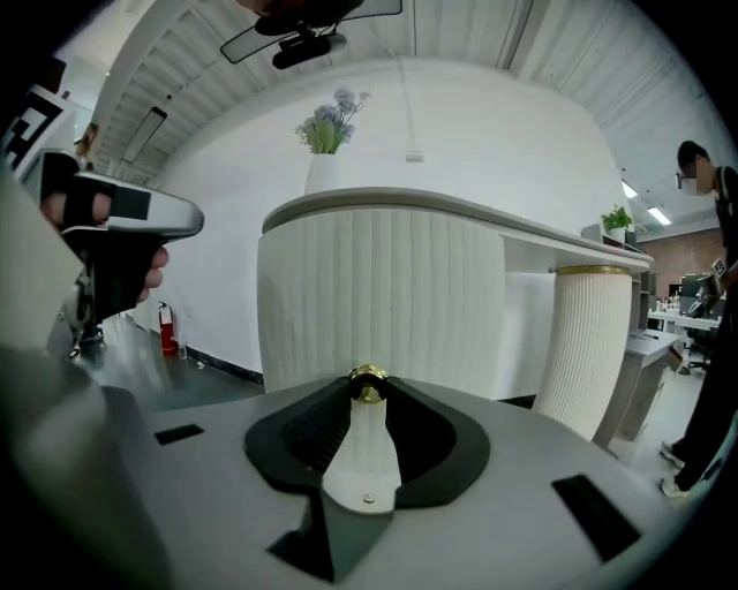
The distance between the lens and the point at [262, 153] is 90.1 cm.
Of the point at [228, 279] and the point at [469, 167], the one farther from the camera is the point at [228, 279].
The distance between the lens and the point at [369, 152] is 77.9 cm.
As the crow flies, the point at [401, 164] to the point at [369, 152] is 19.0 cm.
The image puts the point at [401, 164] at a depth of 75.3 cm.
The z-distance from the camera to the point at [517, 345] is 67.6 cm.
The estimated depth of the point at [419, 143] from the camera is 73.5 cm.
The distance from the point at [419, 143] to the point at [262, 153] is 102.4 cm.
